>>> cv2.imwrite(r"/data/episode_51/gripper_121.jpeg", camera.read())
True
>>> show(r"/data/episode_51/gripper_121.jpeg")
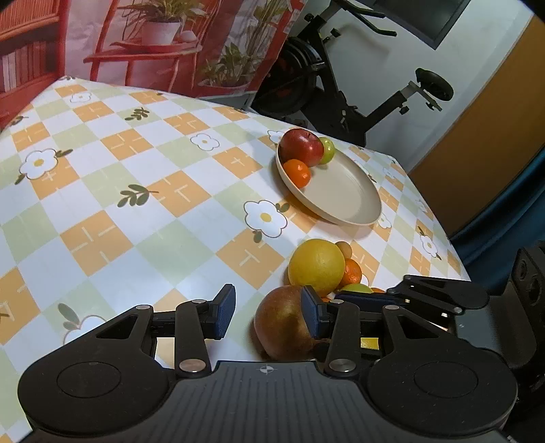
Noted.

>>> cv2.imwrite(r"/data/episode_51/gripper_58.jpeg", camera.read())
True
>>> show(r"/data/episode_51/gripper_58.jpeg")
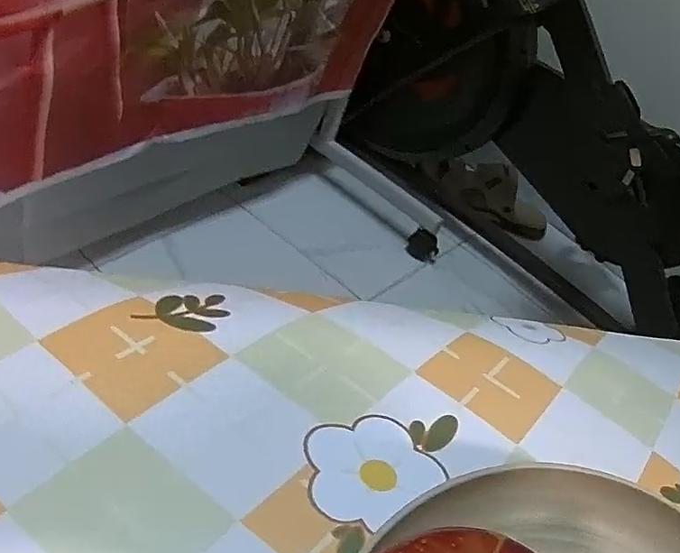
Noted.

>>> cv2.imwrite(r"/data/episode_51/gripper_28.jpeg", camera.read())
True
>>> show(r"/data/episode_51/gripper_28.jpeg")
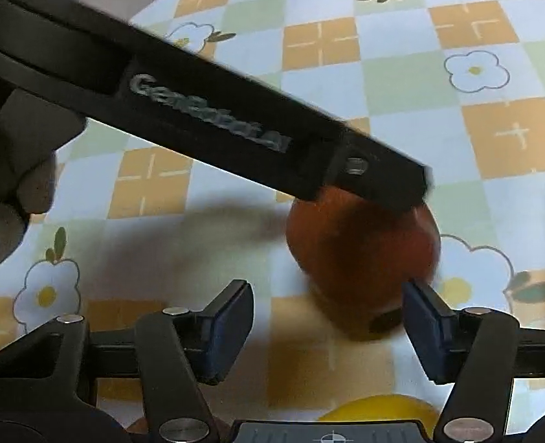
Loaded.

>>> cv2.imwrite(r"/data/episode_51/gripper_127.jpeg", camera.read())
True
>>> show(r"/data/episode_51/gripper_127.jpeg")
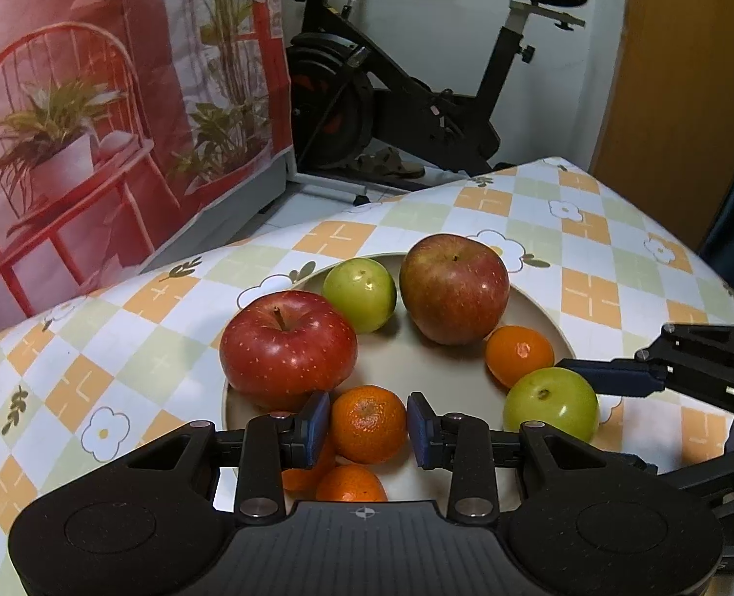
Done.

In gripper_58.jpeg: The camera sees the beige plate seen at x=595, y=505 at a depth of 229 mm.
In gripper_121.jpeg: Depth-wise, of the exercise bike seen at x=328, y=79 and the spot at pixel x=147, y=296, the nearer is the spot at pixel x=147, y=296.
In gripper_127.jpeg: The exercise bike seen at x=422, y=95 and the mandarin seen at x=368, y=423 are 871 mm apart.
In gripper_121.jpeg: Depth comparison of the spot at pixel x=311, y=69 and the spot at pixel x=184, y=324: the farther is the spot at pixel x=311, y=69.
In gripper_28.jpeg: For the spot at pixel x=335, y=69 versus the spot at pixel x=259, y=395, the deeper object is the spot at pixel x=335, y=69.
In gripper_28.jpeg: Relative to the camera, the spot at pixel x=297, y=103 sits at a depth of 96 mm.
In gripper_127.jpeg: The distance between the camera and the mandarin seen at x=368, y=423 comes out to 145 mm.
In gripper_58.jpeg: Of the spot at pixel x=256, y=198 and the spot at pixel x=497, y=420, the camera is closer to the spot at pixel x=497, y=420.
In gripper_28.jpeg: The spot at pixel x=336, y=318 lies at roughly 215 mm from the camera.
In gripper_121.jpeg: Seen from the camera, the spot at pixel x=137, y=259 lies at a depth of 207 mm.
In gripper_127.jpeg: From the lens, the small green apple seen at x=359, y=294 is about 204 mm away.
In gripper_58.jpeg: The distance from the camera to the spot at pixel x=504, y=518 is 219 mm.
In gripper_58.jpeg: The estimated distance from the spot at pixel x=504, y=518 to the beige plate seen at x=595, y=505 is 40 mm.
